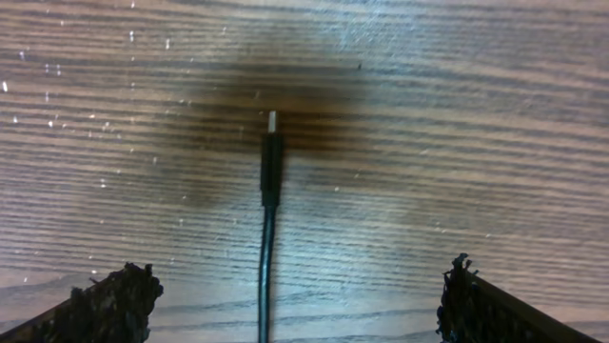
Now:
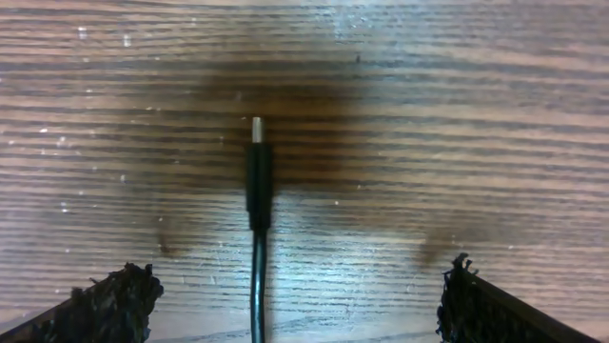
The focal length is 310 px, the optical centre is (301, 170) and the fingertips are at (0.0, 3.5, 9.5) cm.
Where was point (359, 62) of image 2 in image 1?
[360, 69]
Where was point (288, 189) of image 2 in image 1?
[296, 175]
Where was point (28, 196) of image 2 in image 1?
[73, 172]
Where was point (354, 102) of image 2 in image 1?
[355, 103]
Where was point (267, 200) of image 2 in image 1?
[278, 185]
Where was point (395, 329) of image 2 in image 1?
[385, 306]
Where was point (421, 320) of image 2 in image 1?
[407, 299]
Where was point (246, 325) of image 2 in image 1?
[253, 296]
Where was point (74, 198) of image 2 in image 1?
[112, 176]
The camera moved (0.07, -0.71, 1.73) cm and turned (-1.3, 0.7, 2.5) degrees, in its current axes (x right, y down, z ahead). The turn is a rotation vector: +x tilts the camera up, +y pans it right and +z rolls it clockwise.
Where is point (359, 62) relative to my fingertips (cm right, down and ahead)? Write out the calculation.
In image 1: (360, 69)
Lens distortion: small
Corrected for the turn = (360, 69) rotated by (1.3, -0.7, -2.5) degrees = (352, 59)
Disparity in x = 352 - 359 = -7 px, too small to triangulate
Depth ≈ 9.3 cm
Right of the camera = (x - centre x) * depth / focal length = (359 - 301) * 9.3 / 310 = 1.7 cm
Down from the camera = (y - centre y) * depth / focal length = (62 - 170) * 9.3 / 310 = -3.2 cm
Offset = (right, down, depth) - fingertips = (1.7, -3.2, 9.3) - (0.0, 3.5, 9.5) = (1.7, -6.7, -0.2) cm
Between the fingers? no
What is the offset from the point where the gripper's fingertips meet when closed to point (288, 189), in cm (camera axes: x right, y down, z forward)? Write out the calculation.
In image 1: (296, 175)
Lens distortion: small
Corrected for the turn = (296, 175) rotated by (1.3, -0.7, -2.5) degrees = (292, 168)
Disparity in y = 168 - 189 = -21 px
Pixels from centre = 168 - 170 = -2 px
Depth = (focal length * move down - pixels from centre * move ahead) / disparity = (310 * (-0.71) - (-2) * 1.73) / (-21) = (-220.1 - (-3.46)) / (-21) = -216.64 / (-21) = 10.3 cm
Right of the camera = (x - centre x) * depth / focal length = (288 - 301) * 10.3 / 310 = -0.4 cm
Down from the camera = (y - centre y) * depth / focal length = (189 - 170) * 10.3 / 310 = 0.6 cm
Offset = (right, down, depth) - fingertips = (-0.4, 0.6, 10.3) - (0.0, 3.5, 9.5) = (-0.4, -2.9, 0.8) cm
Between the fingers? no
